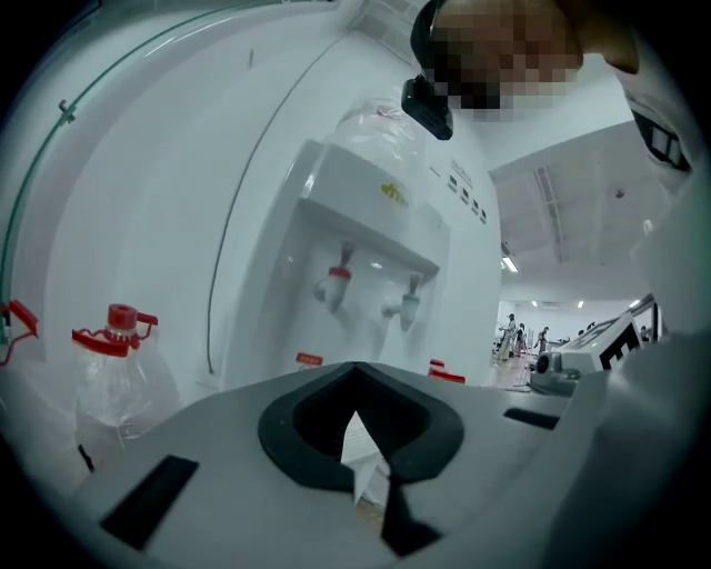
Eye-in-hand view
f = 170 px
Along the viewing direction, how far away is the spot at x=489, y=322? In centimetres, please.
93.8 centimetres.

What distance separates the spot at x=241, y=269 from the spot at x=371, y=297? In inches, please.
12.5 inches.

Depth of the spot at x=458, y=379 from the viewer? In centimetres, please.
37.1 centimetres.

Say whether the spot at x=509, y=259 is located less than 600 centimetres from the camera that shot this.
Yep.

